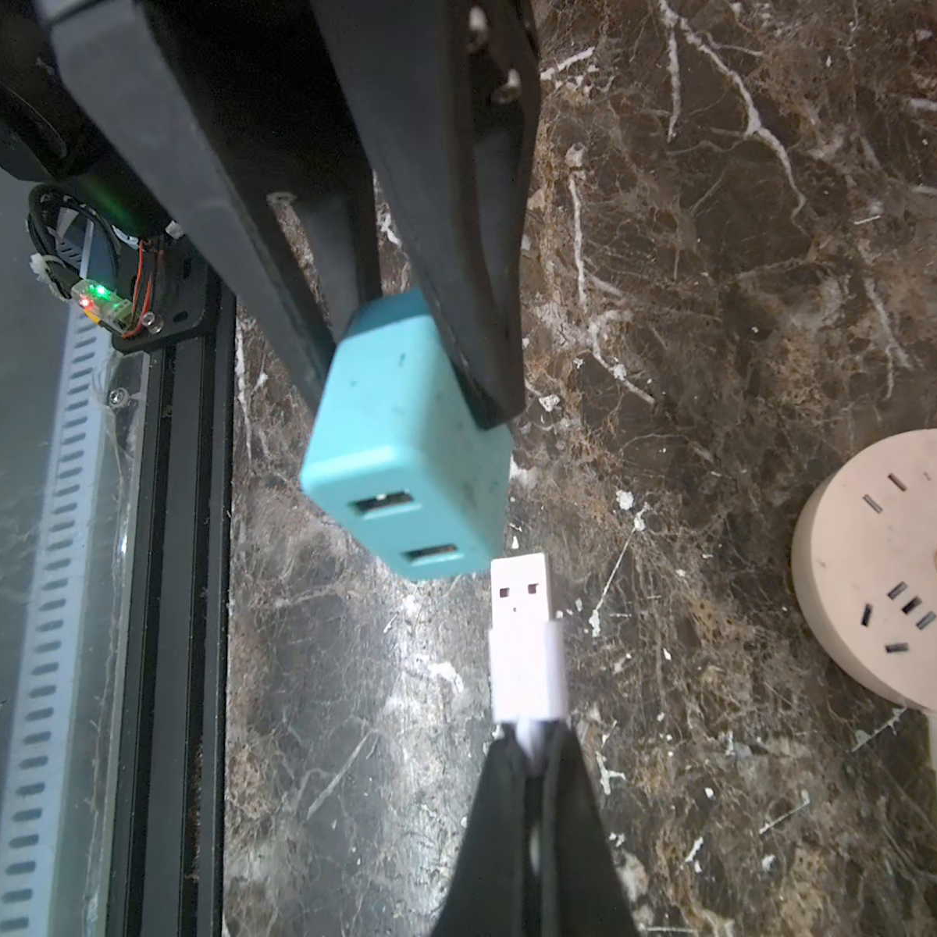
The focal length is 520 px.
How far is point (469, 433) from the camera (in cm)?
10.4
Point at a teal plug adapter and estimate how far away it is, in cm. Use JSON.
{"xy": [409, 454], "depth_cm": 8.6}
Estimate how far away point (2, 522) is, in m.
0.329
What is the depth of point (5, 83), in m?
0.247
